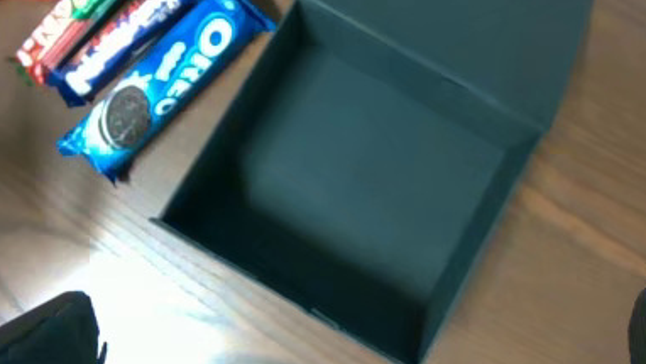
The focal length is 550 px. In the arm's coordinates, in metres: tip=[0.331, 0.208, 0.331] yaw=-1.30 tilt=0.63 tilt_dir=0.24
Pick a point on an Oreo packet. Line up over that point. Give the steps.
Oreo packet: pixel (218, 26)
Spot straight below the gripper: (346, 264)
Error right in the picture ≈ -0.100 m
Error up in the picture ≈ 0.175 m
Picture right, in the arm's axes = (cos(yaw), sin(yaw)) = (cos(-1.30), sin(-1.30)) = (0.267, -0.964)
Picture up, in the arm's axes = (-sin(yaw), cos(yaw)) = (0.964, 0.267)
Move = error right * picture right + error up * picture up = -0.100 * (0.267, -0.964) + 0.175 * (0.964, 0.267) = (0.142, 0.143) m
Goal = tip + move = (0.331, 0.208) + (0.142, 0.143) = (0.473, 0.351) m
Length of the move = sqrt(0.142^2 + 0.143^2) = 0.202 m
Lined up already (within 0.02 m)? 0.202 >= 0.02, so no
